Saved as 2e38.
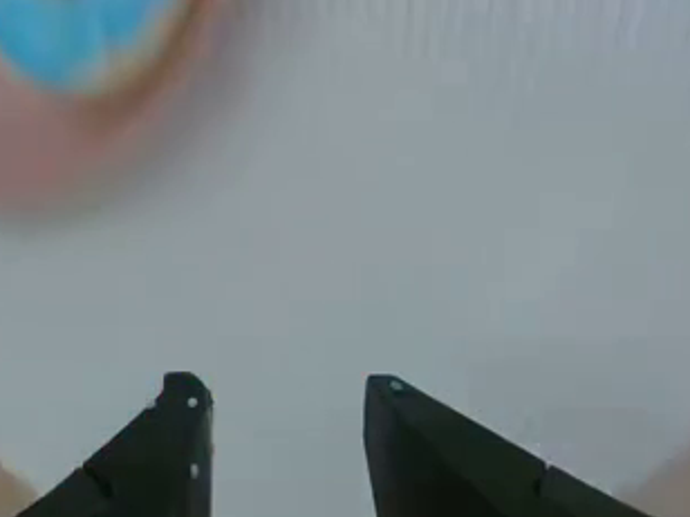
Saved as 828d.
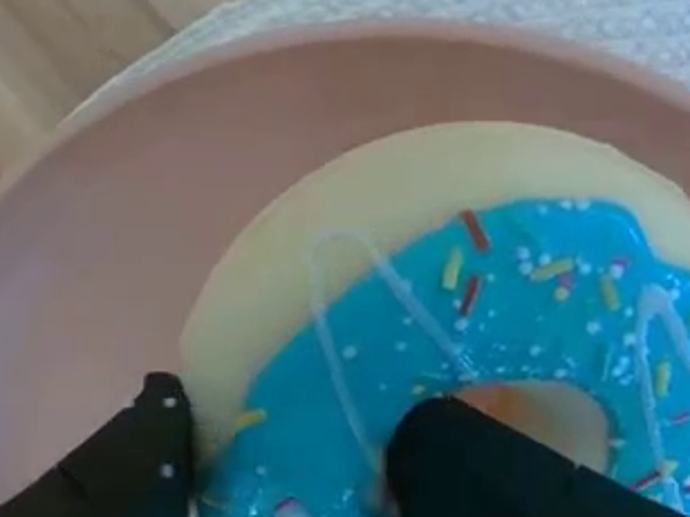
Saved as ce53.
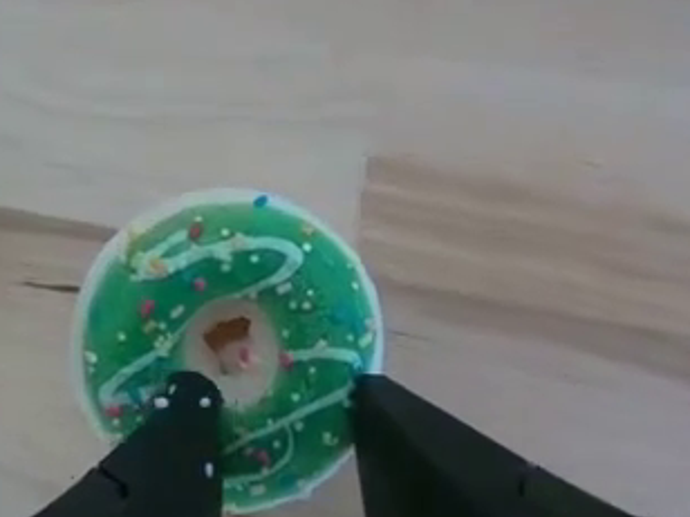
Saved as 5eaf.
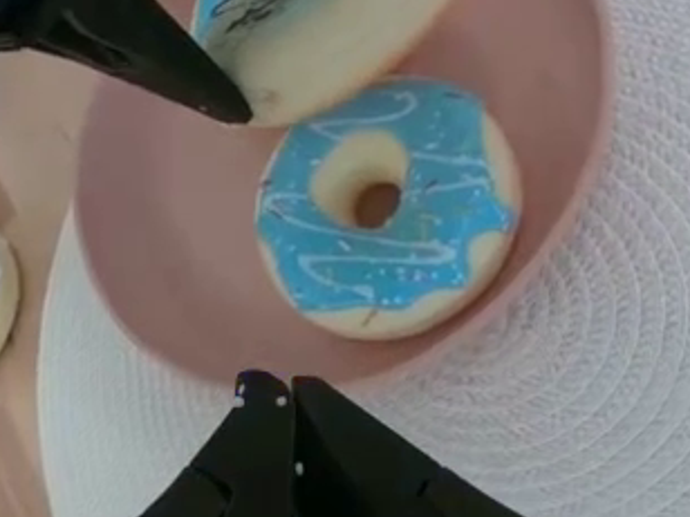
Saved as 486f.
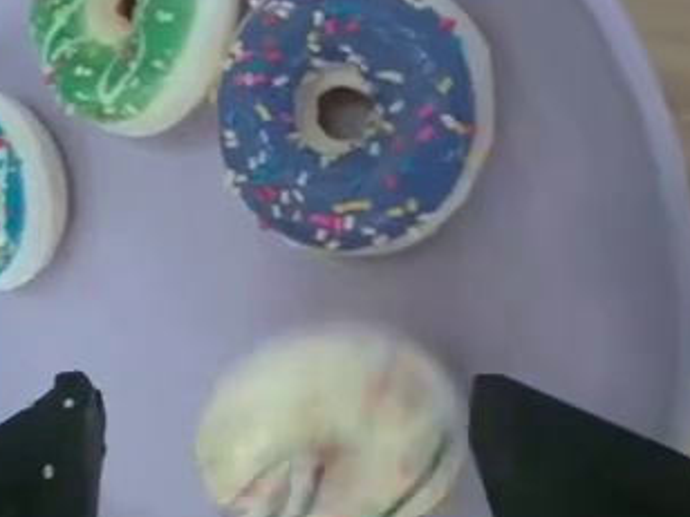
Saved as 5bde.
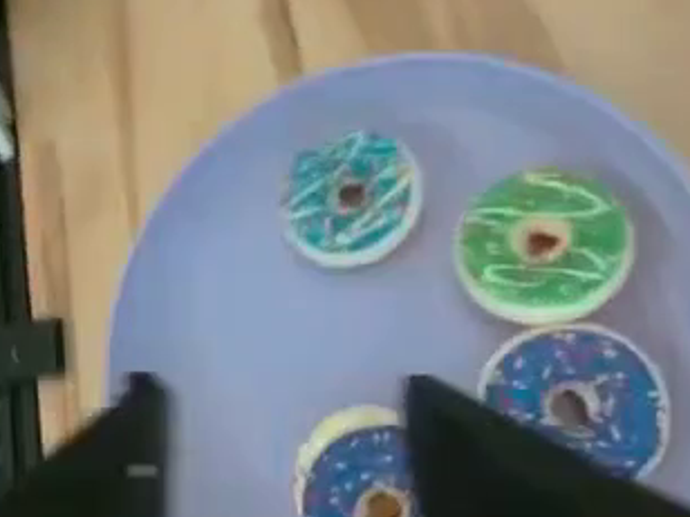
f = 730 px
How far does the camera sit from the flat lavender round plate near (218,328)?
roughly 25.9 cm
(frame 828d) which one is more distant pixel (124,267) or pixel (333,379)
pixel (124,267)
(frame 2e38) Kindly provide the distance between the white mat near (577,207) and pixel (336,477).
roughly 11.0 cm
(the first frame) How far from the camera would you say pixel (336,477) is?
roughly 23.7 cm
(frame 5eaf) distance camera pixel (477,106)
roughly 22.1 cm
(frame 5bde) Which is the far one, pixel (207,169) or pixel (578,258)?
pixel (207,169)
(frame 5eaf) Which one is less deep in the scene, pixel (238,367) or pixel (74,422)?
pixel (238,367)
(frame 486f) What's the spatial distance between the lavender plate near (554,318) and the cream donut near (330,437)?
roughly 4.3 cm
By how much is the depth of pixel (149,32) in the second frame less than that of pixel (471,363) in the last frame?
9.5 cm
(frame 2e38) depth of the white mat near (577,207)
roughly 21.6 cm
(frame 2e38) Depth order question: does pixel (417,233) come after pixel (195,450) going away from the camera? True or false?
true
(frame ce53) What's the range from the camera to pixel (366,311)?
roughly 11.1 cm
